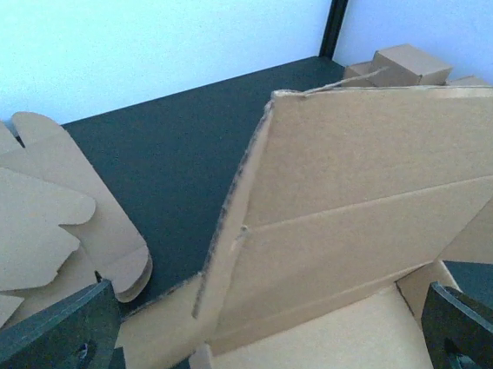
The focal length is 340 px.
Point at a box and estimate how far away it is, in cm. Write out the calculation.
Location: (411, 67)
Edge pixels: (371, 65), (450, 65)
Size in the image = 450 − 371 = 79 px
True size ≈ 15.0 cm
Distance from the camera = focal length × true size ÷ size in the image = 340 × 15.0 ÷ 79 = 64.6 cm
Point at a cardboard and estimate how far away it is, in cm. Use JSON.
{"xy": [50, 155], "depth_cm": 47.9}
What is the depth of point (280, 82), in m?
0.766
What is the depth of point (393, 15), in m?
0.768
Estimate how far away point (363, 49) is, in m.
0.856
